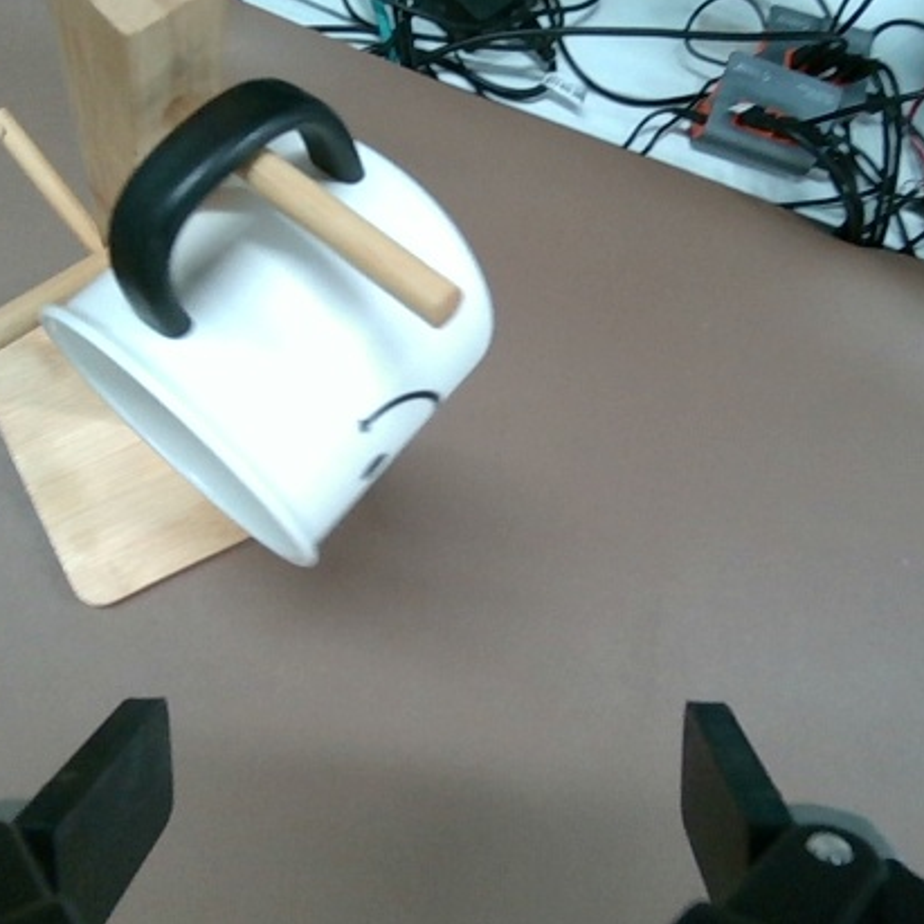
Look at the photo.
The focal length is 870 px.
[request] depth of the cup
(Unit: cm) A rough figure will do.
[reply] Around 21 centimetres
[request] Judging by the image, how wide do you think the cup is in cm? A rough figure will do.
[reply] Around 9 centimetres
